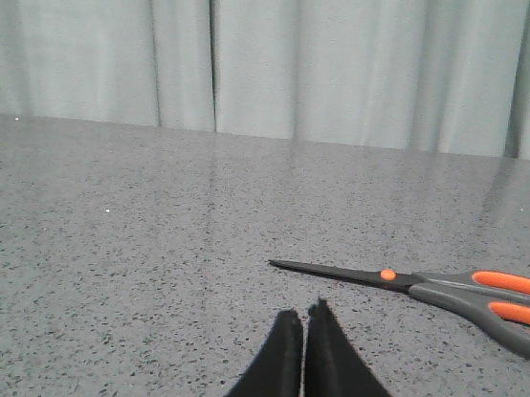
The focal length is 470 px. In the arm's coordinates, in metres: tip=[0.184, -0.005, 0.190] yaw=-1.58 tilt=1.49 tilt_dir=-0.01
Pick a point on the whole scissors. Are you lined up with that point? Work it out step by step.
Whole scissors: pixel (451, 291)
Where the gripper would land if lowered vertically: below the image
Error right in the image ≈ 0.102 m
Error up in the image ≈ 0.158 m
Image right, in the arm's axes = (cos(yaw), sin(yaw)) = (cos(-1.58), sin(-1.58)) = (-0.009, -1.000)
Image up, in the arm's axes = (-sin(yaw), cos(yaw)) = (1.000, -0.009)
Move = error right × image right + error up × image up = 0.102 × (-0.009, -1.000) + 0.158 × (1.000, -0.009) = (0.157, -0.103) m
Goal = tip + move = (0.184, -0.005) + (0.157, -0.103) = (0.341, -0.108) m
Length of the move = √(0.157² + (-0.103)²) = 0.188 m
Lined up (within 0.02 m)? 0.188 ≥ 0.02, so no
